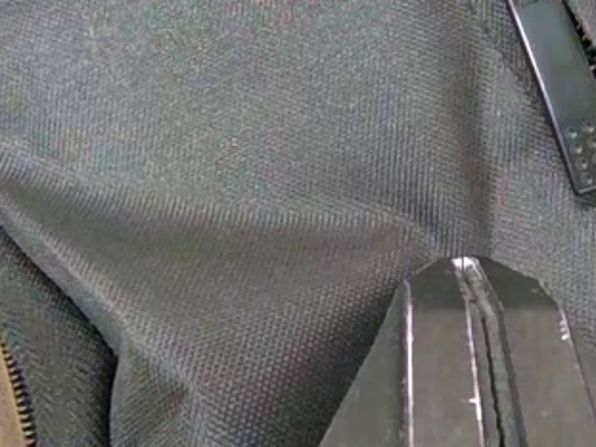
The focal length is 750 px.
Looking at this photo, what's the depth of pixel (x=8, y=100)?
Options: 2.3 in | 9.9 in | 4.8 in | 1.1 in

4.8 in

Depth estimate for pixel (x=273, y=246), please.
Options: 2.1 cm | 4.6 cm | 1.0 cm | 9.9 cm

9.9 cm

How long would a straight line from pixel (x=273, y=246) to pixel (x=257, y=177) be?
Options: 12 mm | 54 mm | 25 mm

12 mm

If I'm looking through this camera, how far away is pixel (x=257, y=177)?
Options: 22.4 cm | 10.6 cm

10.6 cm

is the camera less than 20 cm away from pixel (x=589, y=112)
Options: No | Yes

Yes

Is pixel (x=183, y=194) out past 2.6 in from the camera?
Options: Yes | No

Yes

